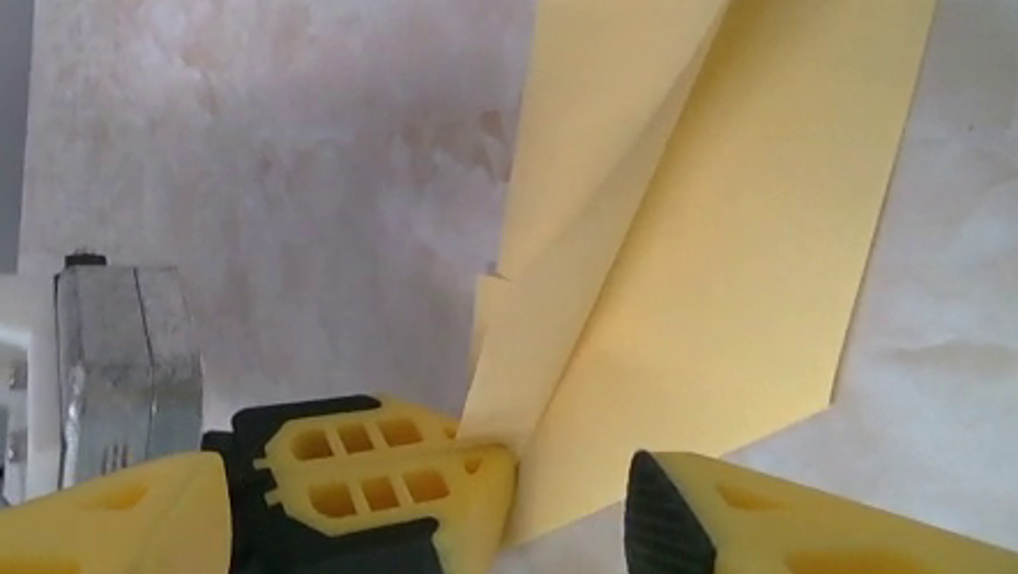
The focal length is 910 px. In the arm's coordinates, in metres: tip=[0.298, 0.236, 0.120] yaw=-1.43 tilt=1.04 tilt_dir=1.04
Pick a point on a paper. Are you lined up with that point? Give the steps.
Paper: pixel (740, 217)
Where the gripper would land if it went straight down: (928, 395)
Offset right in the image ≈ -0.036 m
Offset up in the image ≈ 0.033 m
Image right, in the arm's axes = (cos(yaw), sin(yaw)) = (cos(-1.43), sin(-1.43)) = (0.140, -0.990)
Image up, in the arm's axes = (-sin(yaw), cos(yaw)) = (0.990, 0.140)
Move = offset right * image right + offset up * image up = -0.036 * (0.140, -0.990) + 0.033 * (0.990, 0.140) = (0.028, 0.040) m
New position = tip + move = (0.298, 0.236) + (0.028, 0.040) = (0.326, 0.276) m
Distance to move = sqrt(0.028^2 + 0.040^2) = 0.049 m
Lined up (within 0.02 m)? 0.049 >= 0.02, so no
